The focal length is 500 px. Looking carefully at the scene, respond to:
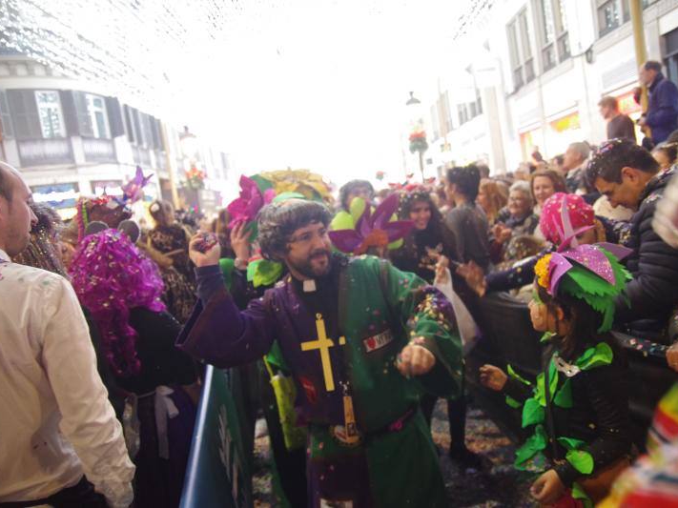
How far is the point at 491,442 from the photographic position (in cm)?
399

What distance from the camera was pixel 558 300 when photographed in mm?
2038

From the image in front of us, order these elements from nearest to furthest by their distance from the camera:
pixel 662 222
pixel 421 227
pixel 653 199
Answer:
pixel 662 222
pixel 653 199
pixel 421 227

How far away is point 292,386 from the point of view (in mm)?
3062

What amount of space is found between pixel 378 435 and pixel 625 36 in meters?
12.5

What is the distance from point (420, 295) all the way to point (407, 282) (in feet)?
0.38

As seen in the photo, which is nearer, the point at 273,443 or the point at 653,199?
the point at 653,199

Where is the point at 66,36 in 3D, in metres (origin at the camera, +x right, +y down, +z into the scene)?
(-5.27, -4.21, 9.83)

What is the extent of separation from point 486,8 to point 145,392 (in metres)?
10.9

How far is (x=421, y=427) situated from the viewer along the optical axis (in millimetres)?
2388

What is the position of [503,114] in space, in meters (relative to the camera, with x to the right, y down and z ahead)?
(6.89, -5.80, 20.63)

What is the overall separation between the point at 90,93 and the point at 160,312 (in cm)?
2474

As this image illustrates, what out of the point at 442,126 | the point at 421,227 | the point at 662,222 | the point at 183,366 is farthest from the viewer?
the point at 442,126

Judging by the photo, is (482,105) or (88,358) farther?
(482,105)

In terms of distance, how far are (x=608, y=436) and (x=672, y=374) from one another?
1.93ft

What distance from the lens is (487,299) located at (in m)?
3.55

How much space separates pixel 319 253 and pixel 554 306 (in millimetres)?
1044

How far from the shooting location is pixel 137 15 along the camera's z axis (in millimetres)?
8229

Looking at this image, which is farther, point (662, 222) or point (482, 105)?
point (482, 105)

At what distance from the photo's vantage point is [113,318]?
9.09 ft

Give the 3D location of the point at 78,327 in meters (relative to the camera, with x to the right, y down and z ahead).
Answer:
(-0.88, 0.25, 1.72)

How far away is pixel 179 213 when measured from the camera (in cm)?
698

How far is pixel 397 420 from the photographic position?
7.57 feet
